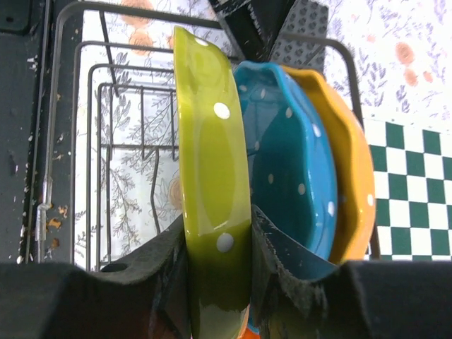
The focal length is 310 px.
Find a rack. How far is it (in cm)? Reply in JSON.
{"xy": [151, 148], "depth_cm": 32.5}
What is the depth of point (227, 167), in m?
0.112
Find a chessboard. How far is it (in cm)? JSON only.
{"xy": [424, 219], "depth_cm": 43.1}
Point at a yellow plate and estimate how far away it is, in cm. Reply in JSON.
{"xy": [213, 165], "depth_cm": 11.0}
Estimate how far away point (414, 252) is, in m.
0.416
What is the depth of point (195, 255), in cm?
10.7
